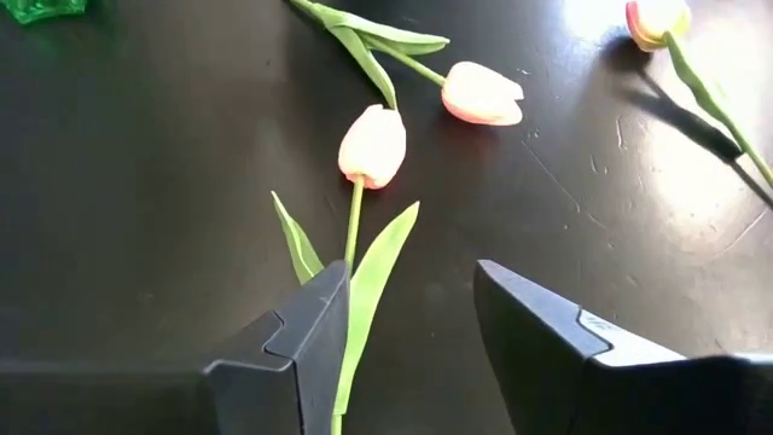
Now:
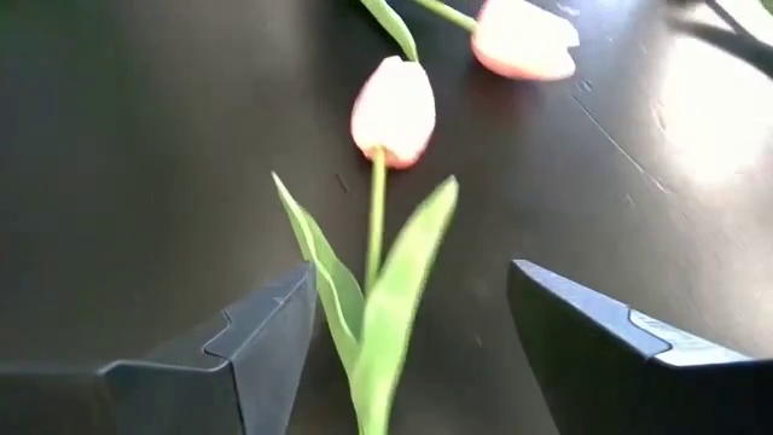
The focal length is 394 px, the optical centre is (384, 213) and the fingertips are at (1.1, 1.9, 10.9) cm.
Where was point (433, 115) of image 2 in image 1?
[404, 150]
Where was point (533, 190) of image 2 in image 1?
[485, 214]
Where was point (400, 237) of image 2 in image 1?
[372, 248]
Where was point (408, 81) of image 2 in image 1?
[387, 124]
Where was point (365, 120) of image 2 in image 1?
[348, 151]
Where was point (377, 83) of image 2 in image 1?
[362, 125]
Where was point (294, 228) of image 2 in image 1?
[286, 237]
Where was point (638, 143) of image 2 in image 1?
[576, 183]
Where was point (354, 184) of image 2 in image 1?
[337, 202]
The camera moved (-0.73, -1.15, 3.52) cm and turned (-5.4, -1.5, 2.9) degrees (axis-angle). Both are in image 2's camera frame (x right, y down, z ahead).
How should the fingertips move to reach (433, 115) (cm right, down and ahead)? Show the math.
Match in image 1: (404, 150)
Lens distortion: small
With the camera's turn undone = (404, 150) rotated by (5.4, 1.5, -2.9) degrees = (411, 110)
Shift in x = 411 − 433 = -22 px
Pixels from centre = 411 − 384 = 27 px
Depth = (focal length × move right − pixels from centre × move ahead) ÷ shift = (394 × (-0.73) − 27 × 3.52) ÷ (-22) = (-287.62 − 95.04) ÷ (-22) = -382.66 ÷ (-22) = 17.4 cm
Right of the camera = (x − centre x) × depth ÷ focal length = (433 − 384) × 17.4 ÷ 394 = 2.2 cm
Down from the camera = (y − centre y) × depth ÷ focal length = (115 − 213) × 17.4 ÷ 394 = -4.3 cm
From the fingertips = (right, down, depth) − fingertips = (2.2, -4.3, 17.4) − (1.1, 1.9, 10.9) = (1.1, -6.2, 6.5) cm
If I closed now, would that point be between the fingertips? no
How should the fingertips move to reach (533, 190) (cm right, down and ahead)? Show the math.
Match in image 1: (485, 214)
Lens distortion: small
With the camera's turn undone = (485, 214) rotated by (5.4, 1.5, -2.9) degrees = (496, 171)
Shift in x = 496 − 533 = -37 px
Pixels from centre = 496 − 384 = 112 px
Depth = (focal length × move right − pixels from centre × move ahead) ÷ shift = (394 × (-0.73) − 112 × 3.52) ÷ (-37) = (-287.62 − 394.24) ÷ (-37) = -681.86 ÷ (-37) = 18.4 cm
Right of the camera = (x − centre x) × depth ÷ focal length = (533 − 384) × 18.4 ÷ 394 = 7.0 cm
Down from the camera = (y − centre y) × depth ÷ focal length = (190 − 213) × 18.4 ÷ 394 = -1.1 cm
From the fingertips = (right, down, depth) − fingertips = (7.0, -1.1, 18.4) − (1.1, 1.9, 10.9) = (5.9, -3.0, 7.5) cm
If I closed now, would that point be between the fingertips? no
